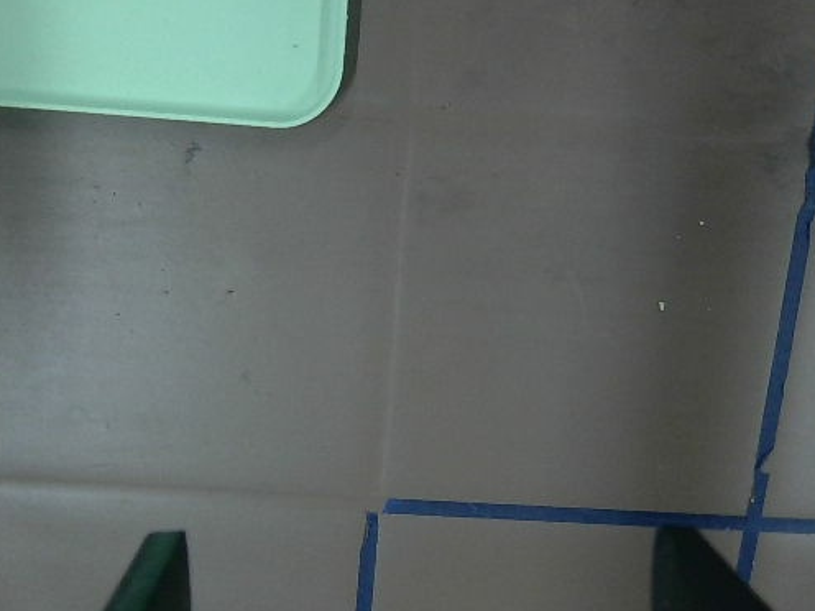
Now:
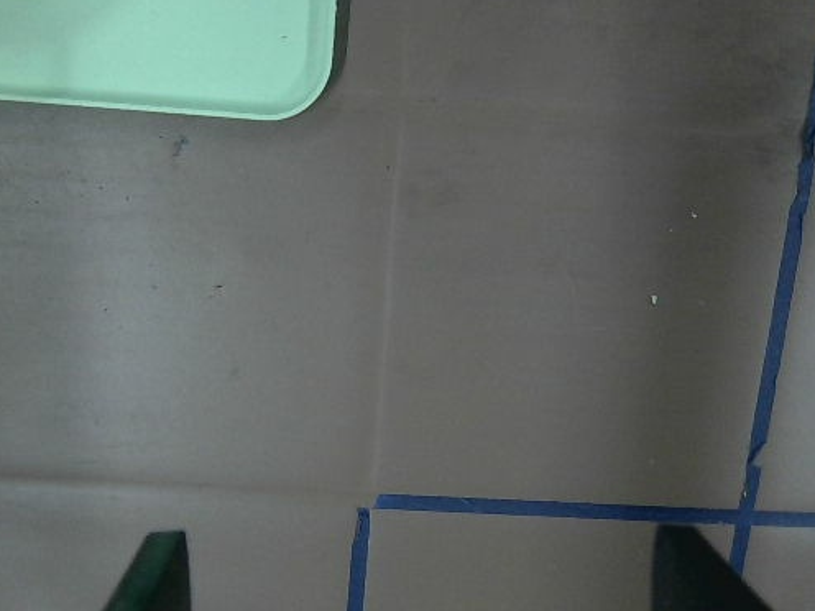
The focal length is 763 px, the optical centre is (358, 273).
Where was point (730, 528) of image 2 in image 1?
[738, 534]
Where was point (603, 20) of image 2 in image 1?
[612, 29]
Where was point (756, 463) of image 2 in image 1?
[764, 470]
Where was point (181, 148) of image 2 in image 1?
[193, 155]
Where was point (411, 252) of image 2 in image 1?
[420, 258]
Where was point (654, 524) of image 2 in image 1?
[657, 527]
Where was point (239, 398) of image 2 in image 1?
[249, 402]
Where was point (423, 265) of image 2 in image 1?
[432, 271]
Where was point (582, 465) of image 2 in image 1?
[590, 471]
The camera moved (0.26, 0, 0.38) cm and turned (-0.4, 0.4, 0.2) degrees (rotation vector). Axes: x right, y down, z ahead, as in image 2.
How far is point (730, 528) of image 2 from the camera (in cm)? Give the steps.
Same point in image 1: (738, 534)
Lens distortion: small
Corrected for the turn = (738, 534) rotated by (0.4, -0.4, -0.2) degrees = (731, 526)
Disparity in y = 526 - 528 = -2 px, too small to triangulate
Estimated depth ≈ 47.4 cm
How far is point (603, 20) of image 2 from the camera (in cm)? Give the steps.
Same point in image 1: (612, 29)
Lens distortion: small
Corrected for the turn = (612, 29) rotated by (0.4, -0.4, -0.2) degrees = (606, 23)
Disparity in x = 606 - 603 = 3 px, too small to triangulate
Estimated depth ≈ 41.3 cm
